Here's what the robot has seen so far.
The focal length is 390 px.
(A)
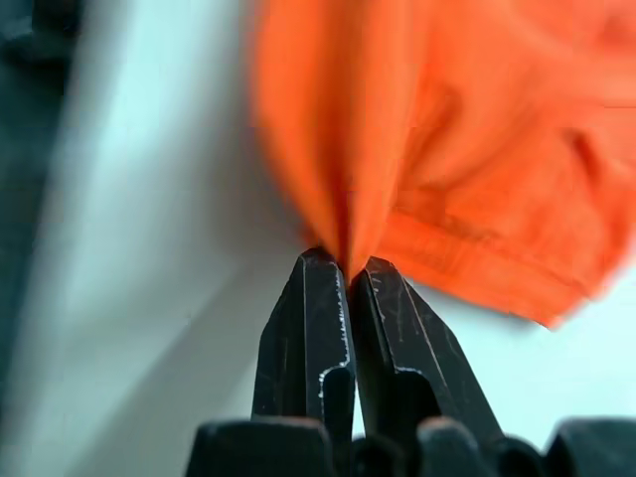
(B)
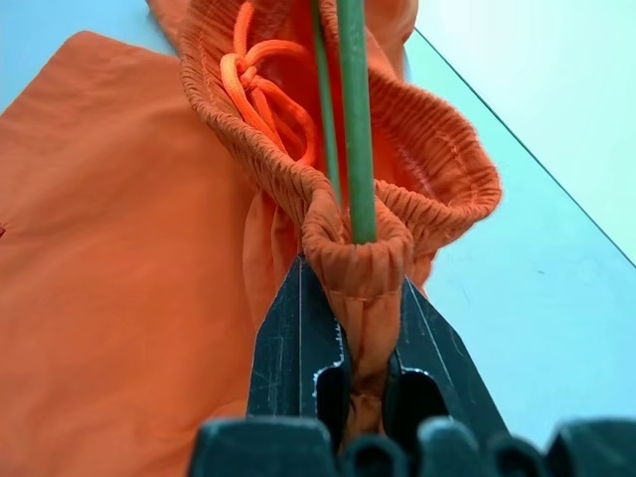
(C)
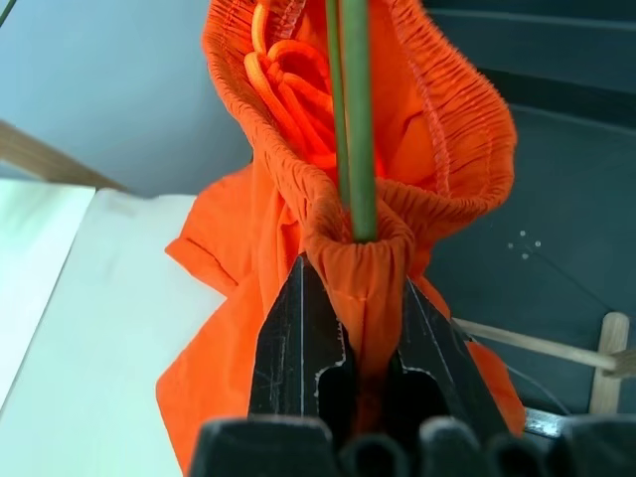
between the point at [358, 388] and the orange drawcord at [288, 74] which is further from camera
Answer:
The orange drawcord at [288, 74]
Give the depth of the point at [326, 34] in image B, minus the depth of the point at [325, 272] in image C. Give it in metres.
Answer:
0.055 m
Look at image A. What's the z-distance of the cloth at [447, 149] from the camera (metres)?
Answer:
0.109 m
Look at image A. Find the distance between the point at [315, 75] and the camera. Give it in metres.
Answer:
0.083 m
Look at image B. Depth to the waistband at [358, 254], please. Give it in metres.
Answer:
0.061 m
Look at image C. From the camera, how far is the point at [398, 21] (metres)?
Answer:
0.138 m
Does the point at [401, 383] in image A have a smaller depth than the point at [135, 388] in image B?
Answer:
Yep
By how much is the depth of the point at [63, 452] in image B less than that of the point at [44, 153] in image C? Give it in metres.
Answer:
0.404 m
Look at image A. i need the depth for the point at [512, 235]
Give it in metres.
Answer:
0.135 m
